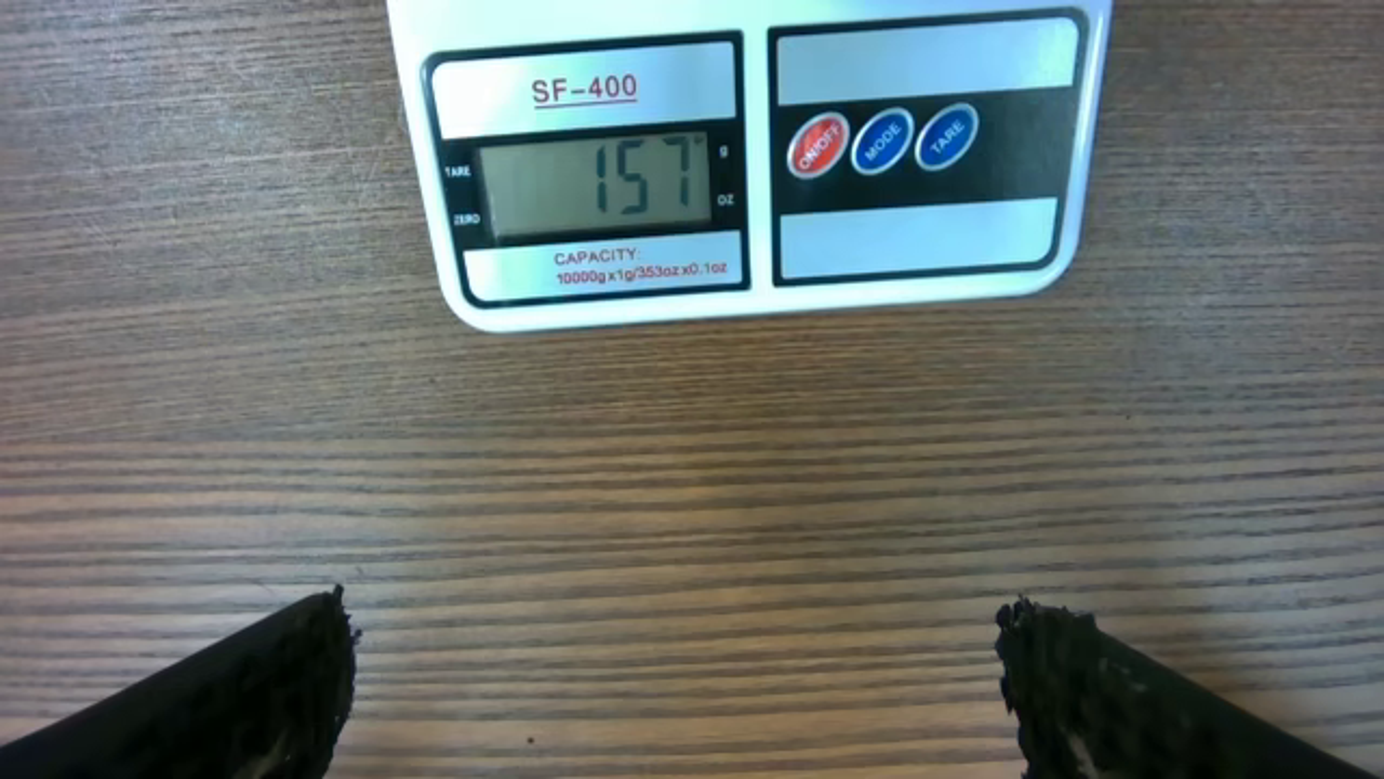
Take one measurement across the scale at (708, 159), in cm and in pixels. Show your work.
Physical size: about 15.1 cm
Opposite edges: (418, 165), (1088, 165)
Size in pixels = 1088 - 418 = 670 px
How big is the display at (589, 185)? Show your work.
Physical size: about 5.0 cm
Opposite edges: (487, 193), (707, 176)
Size in pixels = sqrt((707 - 487)^2 + (193 - 176)^2) = 221 px
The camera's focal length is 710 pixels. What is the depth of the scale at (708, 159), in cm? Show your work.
Depth = focal length * physical size / size in pixels = 710 * 15.1 / 670 = 16.0 cm
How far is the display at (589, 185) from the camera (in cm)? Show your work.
Depth = focal length * physical size / size in pixels = 710 * 5.0 / 221 = 16.1 cm
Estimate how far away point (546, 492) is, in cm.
19.8
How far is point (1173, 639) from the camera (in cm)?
21.4
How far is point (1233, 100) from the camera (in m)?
0.172
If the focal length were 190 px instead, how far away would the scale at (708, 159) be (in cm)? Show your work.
Depth = focal length * physical size / size in pixels = 190 * 15.1 / 670 = 4.3 cm
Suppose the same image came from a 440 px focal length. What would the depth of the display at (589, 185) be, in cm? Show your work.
Depth = focal length * physical size / size in pixels = 440 * 5.0 / 221 = 10.0 cm
